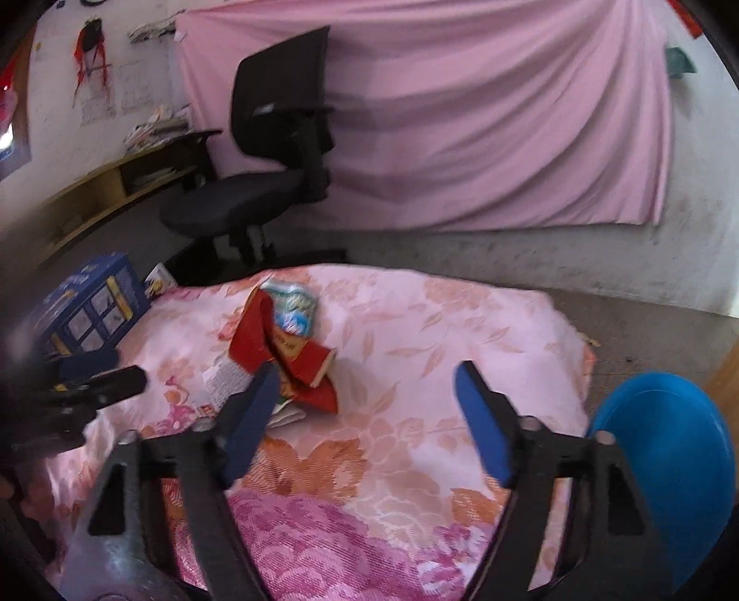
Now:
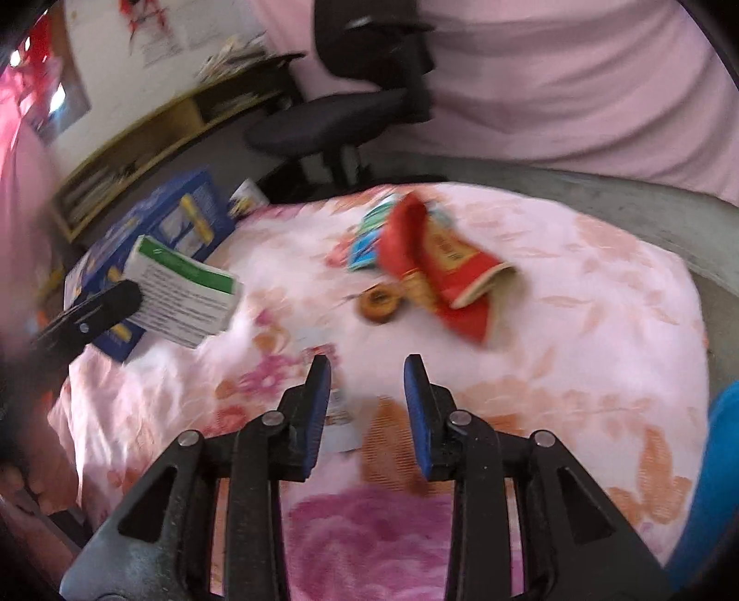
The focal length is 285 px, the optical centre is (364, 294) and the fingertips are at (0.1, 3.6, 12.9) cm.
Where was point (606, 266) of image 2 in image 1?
[449, 317]
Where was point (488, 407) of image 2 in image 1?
[333, 436]
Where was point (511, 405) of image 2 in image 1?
[352, 433]
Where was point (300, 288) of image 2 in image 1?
[199, 357]
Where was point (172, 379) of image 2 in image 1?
[106, 428]
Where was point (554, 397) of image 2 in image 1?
[391, 425]
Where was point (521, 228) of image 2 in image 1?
[372, 298]
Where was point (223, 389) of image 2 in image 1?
[146, 432]
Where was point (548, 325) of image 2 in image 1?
[389, 371]
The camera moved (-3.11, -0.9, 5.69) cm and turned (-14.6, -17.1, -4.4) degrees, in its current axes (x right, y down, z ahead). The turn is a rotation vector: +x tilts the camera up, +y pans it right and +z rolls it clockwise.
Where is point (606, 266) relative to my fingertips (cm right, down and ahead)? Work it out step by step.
Same point in image 1: (449, 317)
Lens distortion: too large to triangulate
Depth ~ 14.7 cm
Right of the camera ~ 17.2 cm
Down from the camera ~ -2.0 cm
From the fingertips = (right, down, depth) - fingertips = (17.2, -2.0, 14.7) - (0.1, 3.6, 12.9) = (17.1, -5.6, 1.8) cm
Would the fingertips close on that exact spot? no
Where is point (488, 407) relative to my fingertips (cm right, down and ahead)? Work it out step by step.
Same point in image 1: (333, 436)
Lens distortion: too large to triangulate
Depth ~ 11.4 cm
Right of the camera ~ 5.7 cm
Down from the camera ~ 5.2 cm
From the fingertips = (right, down, depth) - fingertips = (5.7, 5.2, 11.4) - (0.1, 3.6, 12.9) = (5.6, 1.6, -1.5) cm
Would the fingertips close on that exact spot? no
